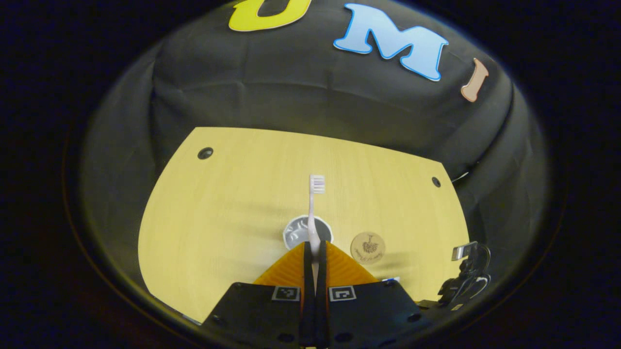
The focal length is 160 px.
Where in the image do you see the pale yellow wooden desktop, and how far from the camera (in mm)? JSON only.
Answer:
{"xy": [218, 204], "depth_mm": 318}

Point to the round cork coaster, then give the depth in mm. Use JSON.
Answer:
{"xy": [367, 247], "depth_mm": 300}

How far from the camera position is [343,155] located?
497 millimetres

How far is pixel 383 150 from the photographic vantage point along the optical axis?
56.0 centimetres

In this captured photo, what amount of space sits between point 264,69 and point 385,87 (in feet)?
1.393

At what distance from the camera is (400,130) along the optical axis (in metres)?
0.527

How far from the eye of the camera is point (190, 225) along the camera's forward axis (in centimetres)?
26.5

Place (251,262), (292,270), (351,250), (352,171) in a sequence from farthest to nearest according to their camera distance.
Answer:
(352,171), (351,250), (251,262), (292,270)

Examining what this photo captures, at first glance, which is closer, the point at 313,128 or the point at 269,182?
the point at 269,182

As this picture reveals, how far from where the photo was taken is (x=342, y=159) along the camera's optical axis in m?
0.486

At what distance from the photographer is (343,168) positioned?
45.8 centimetres

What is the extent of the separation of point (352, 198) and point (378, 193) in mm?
88

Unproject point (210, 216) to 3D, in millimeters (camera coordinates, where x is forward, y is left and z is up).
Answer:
(293, 234, -107)

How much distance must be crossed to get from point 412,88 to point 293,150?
19.81 inches

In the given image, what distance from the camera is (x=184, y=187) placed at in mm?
324

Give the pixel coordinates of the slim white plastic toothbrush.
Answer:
[313, 230]

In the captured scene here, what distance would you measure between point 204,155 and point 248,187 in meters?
0.220

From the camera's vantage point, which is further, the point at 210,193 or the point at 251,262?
the point at 210,193

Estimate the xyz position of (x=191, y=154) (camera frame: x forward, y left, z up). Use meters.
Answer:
(0.405, 0.406, 0.084)

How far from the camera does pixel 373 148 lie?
559 mm
